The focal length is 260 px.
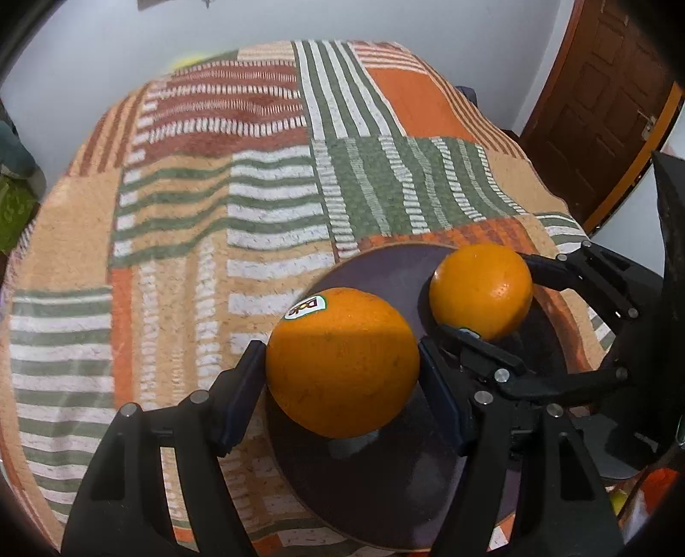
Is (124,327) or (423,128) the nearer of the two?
(124,327)

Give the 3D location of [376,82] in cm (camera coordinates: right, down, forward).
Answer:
(4.8, -27.5, 29.4)

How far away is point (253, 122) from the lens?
235 mm

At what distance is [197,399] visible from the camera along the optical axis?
0.067m

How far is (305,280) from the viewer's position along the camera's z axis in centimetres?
17.3

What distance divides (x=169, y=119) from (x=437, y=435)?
0.354 m

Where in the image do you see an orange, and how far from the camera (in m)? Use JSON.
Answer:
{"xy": [342, 364], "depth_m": 0.086}

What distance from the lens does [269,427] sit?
114 millimetres

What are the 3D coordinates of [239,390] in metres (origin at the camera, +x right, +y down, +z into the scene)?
(-0.034, 0.037, 0.077)

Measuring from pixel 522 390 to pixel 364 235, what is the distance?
0.497 feet

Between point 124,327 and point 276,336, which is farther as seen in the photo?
point 124,327

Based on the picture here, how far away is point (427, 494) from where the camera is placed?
10.5 centimetres

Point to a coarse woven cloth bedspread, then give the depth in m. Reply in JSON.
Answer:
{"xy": [214, 214], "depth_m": 0.180}

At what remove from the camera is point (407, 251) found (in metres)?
0.174

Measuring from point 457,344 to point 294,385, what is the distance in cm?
8.3

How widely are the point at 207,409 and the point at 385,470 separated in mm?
104

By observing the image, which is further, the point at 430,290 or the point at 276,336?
the point at 430,290

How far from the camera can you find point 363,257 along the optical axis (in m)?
0.169

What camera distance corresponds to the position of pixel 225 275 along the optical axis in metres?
0.155
